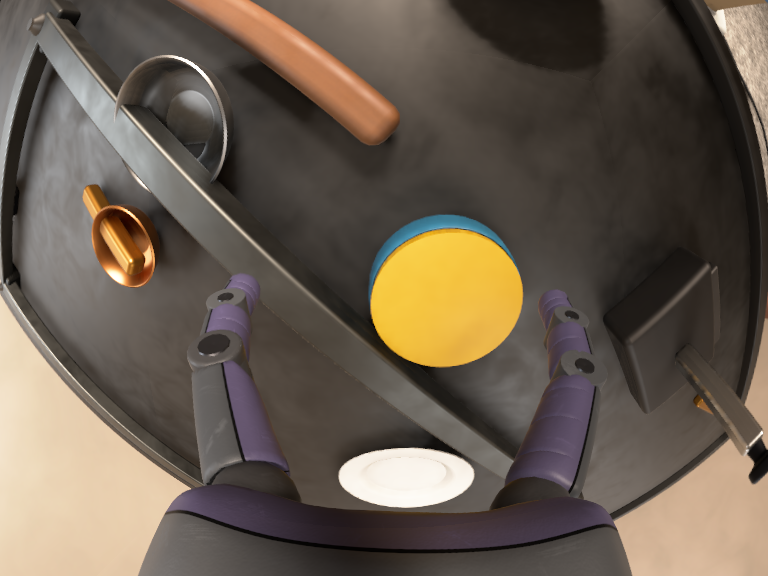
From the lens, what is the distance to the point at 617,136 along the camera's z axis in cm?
16.8

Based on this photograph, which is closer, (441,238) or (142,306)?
(441,238)

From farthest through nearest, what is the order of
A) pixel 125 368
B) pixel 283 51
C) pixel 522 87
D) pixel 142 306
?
pixel 125 368 → pixel 142 306 → pixel 522 87 → pixel 283 51

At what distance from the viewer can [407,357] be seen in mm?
225

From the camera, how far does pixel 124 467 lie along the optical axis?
0.588m

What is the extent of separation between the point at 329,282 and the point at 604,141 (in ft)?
0.804

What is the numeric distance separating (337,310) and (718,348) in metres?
0.547

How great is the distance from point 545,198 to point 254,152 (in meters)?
0.215

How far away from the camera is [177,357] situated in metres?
0.292

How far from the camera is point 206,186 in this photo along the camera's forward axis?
0.172 metres

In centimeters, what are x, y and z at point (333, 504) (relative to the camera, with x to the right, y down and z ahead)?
(-8.8, 37.6, 43.5)

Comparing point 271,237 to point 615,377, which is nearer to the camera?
point 271,237

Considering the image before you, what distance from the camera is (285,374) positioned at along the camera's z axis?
28.8 centimetres

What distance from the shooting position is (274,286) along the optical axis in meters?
0.194

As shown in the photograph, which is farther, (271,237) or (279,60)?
(271,237)

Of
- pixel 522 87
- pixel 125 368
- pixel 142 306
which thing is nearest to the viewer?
pixel 522 87

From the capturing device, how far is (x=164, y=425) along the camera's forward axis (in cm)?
37.2

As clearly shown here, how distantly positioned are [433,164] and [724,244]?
35.9 centimetres

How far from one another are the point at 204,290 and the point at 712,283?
1.554 feet

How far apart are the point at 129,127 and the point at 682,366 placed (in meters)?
0.501

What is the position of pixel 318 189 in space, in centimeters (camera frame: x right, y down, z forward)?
(-4.6, -6.9, 20.5)

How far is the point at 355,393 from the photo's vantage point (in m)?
0.293

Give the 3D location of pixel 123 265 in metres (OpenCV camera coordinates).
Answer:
(-0.218, -0.019, 0.190)
